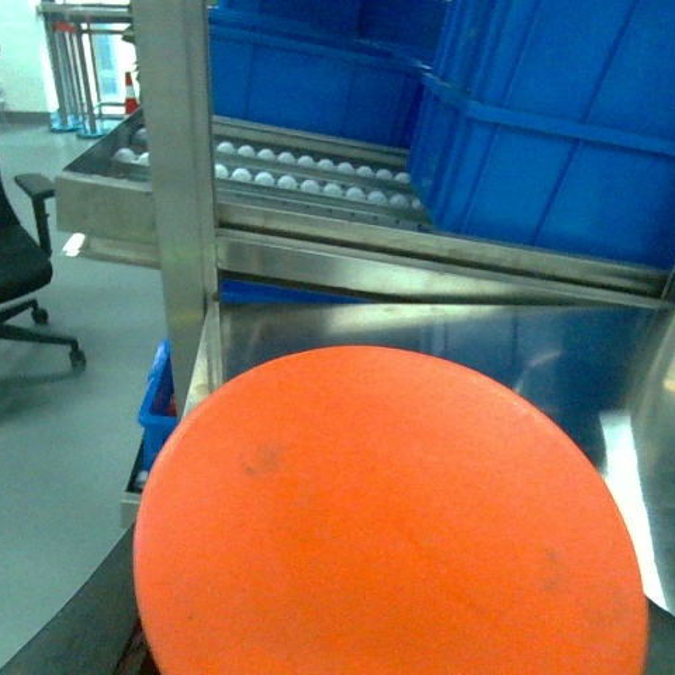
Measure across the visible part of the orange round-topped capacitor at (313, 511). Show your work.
Physical size ≈ 5.7 cm
Opposite edges: (139, 511), (618, 511)
Size in pixels = 618 - 139 = 479 px
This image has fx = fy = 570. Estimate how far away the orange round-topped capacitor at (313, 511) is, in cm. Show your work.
Distance from the camera = focal length * physical size / size in pixels = 570 * 5.7 / 479 = 6.8 cm
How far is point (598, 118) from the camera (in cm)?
65.8
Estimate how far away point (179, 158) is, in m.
0.58
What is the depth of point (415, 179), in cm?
88.6
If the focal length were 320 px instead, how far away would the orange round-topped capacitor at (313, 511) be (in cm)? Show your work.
Distance from the camera = focal length * physical size / size in pixels = 320 * 5.7 / 479 = 3.8 cm
